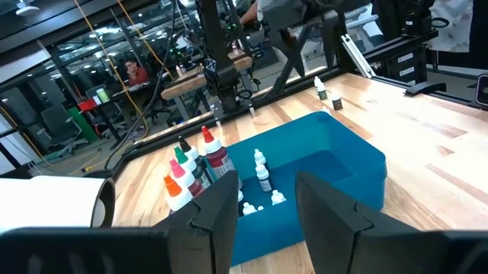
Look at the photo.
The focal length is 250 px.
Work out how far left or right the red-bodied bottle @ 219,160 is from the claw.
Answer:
5.3 centimetres to the left
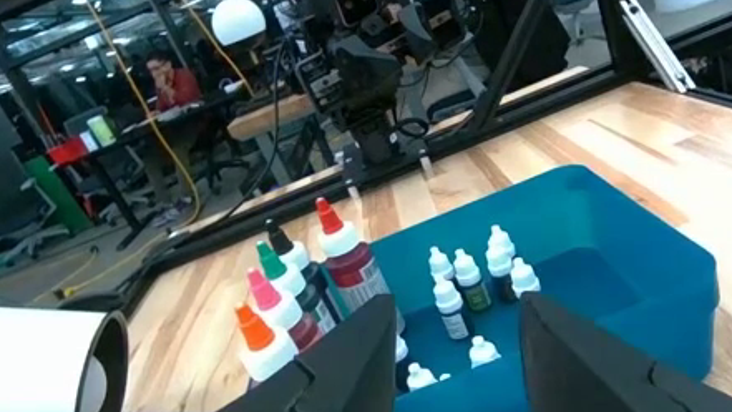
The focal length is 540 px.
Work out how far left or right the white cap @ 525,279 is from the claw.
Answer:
7.0 centimetres to the right
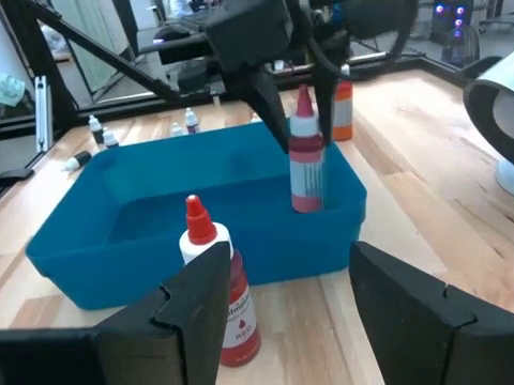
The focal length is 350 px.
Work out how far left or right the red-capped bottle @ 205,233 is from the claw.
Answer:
3.5 centimetres to the left
